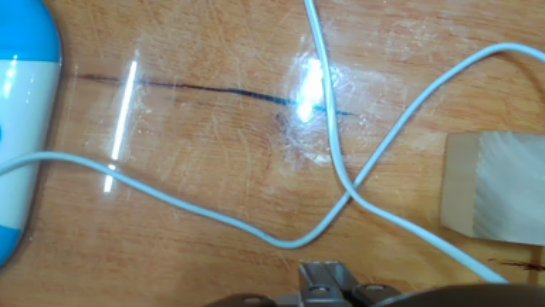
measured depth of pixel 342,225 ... 34.4 cm.
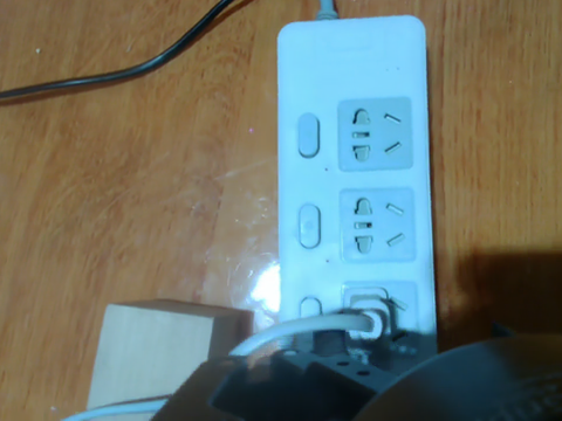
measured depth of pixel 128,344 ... 22.9 cm.
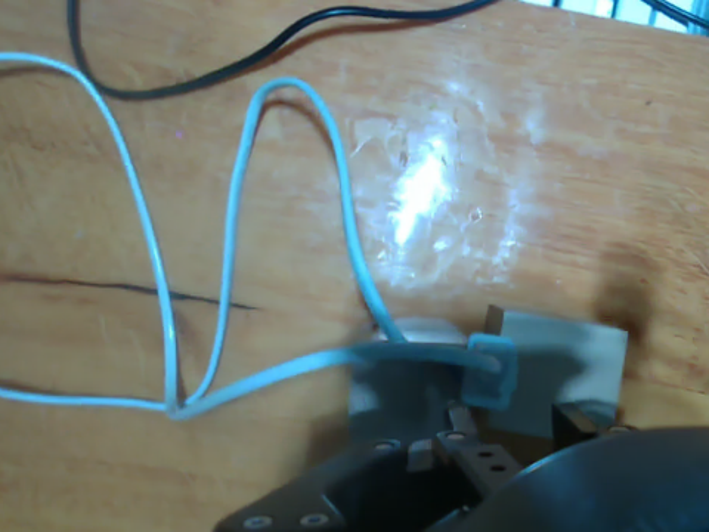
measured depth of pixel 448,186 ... 31.5 cm.
